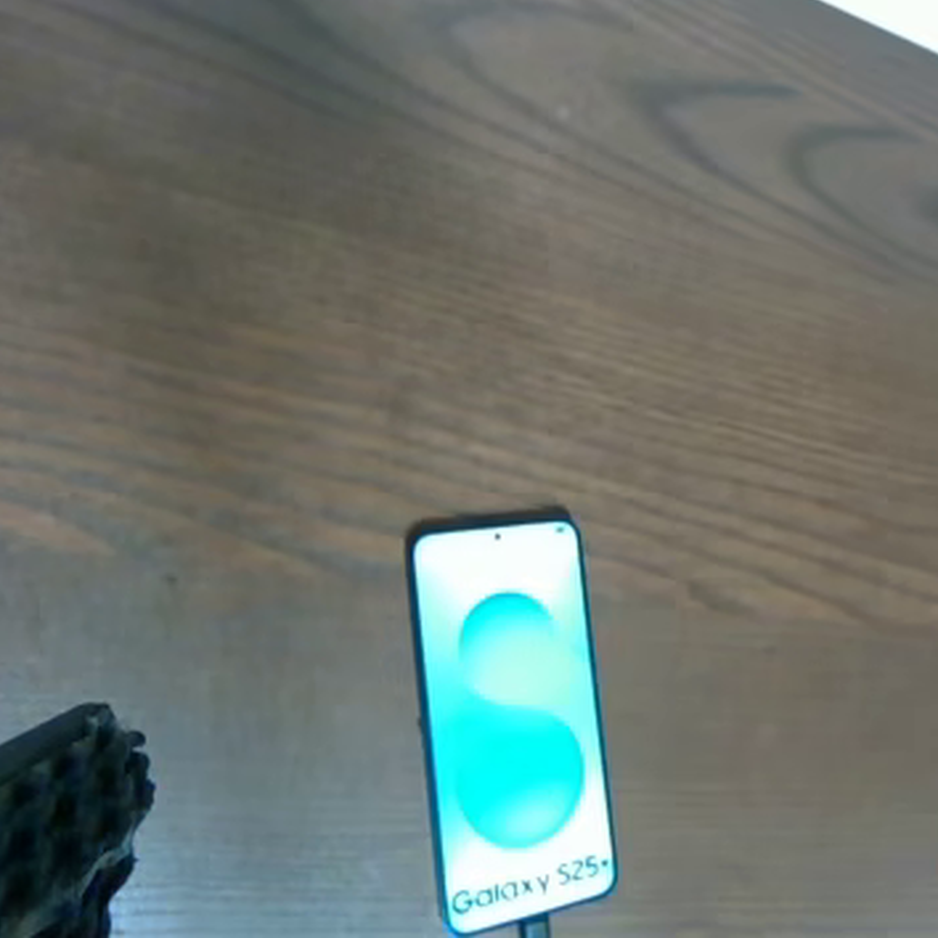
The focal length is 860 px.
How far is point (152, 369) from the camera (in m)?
0.317
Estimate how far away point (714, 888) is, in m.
0.384
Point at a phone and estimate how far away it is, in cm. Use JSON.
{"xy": [504, 645], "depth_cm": 35.1}
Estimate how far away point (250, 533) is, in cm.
32.4
